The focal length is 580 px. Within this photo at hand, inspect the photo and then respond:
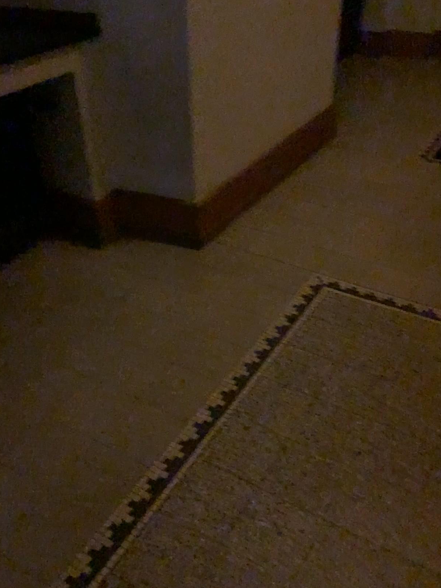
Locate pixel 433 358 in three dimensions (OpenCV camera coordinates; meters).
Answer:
(0.77, 0.23, 2.07)

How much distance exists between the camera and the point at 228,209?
2.86m

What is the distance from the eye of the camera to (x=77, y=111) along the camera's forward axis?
7.90ft

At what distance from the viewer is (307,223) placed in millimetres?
2887

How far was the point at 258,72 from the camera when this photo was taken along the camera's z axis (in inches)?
110

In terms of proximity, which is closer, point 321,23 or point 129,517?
point 129,517

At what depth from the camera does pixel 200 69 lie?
93.2 inches

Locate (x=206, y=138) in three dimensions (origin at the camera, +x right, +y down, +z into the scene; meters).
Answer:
(-0.06, -0.69, 2.56)

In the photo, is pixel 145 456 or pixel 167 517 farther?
pixel 145 456

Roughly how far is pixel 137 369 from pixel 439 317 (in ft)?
3.87

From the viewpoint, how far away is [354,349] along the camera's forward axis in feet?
6.93

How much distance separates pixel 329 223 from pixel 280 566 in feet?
5.97

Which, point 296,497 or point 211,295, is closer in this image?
point 296,497

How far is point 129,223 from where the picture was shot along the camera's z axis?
2761 millimetres

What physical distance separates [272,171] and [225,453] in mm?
1874

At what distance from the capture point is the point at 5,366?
6.76 feet

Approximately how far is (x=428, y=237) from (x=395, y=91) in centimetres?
242

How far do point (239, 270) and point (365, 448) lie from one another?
1050mm

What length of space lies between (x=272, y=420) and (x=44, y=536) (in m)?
0.73

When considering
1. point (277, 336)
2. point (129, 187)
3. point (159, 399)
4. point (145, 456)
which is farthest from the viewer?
point (129, 187)

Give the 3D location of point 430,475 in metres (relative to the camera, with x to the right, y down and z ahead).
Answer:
(0.61, 0.53, 1.66)

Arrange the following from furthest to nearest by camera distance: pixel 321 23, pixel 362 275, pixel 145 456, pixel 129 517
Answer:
1. pixel 321 23
2. pixel 362 275
3. pixel 145 456
4. pixel 129 517

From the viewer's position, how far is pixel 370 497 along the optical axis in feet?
5.26
